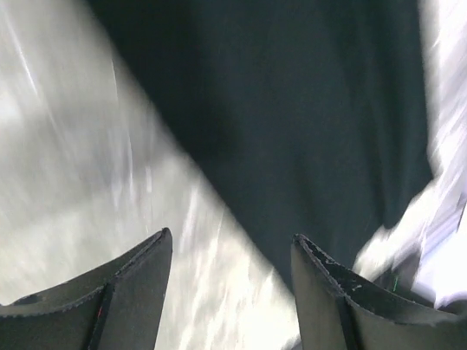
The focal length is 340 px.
Operator: The dark cloth at [288, 89]: how far in front of the fingers, along the direction the hand points?
1. 215mm
2. 365mm
3. 127mm
4. 75mm
Robot: 3. 127mm
Operator: sideways move needed to align with the dark cloth at [288, 89]?
1. 35mm to the left
2. 35mm to the right
Robot: 2. 35mm to the right
